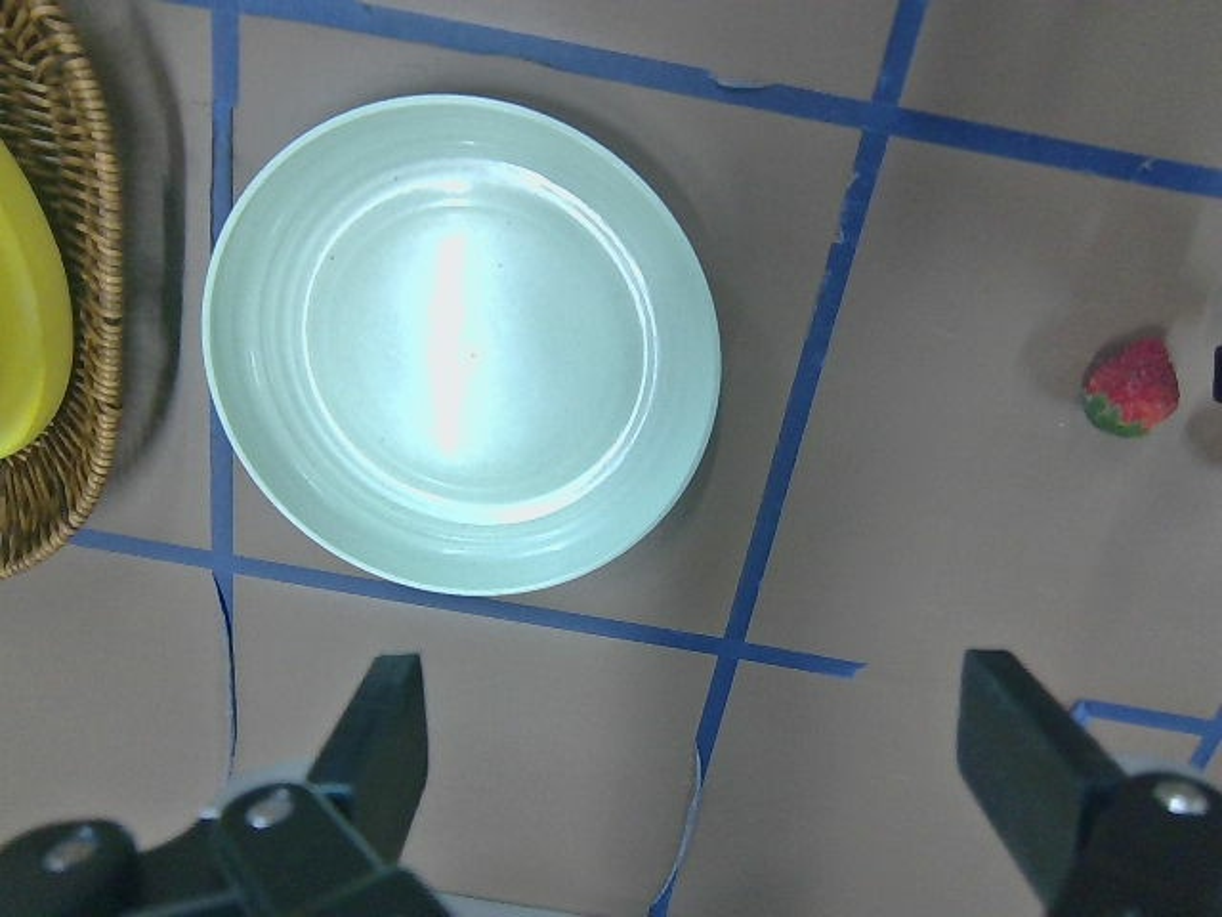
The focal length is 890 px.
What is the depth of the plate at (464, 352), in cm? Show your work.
Real size ≈ 19.6 cm
Edges: (205, 344), (718, 344)
Size in pixels = 718 − 205 = 513 px
Depth = focal length × real size / size in pixels = 890 × 19.6 / 513 = 34.0 cm
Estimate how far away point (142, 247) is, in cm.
35.3
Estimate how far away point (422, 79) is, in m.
0.32
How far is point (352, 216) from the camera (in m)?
0.34
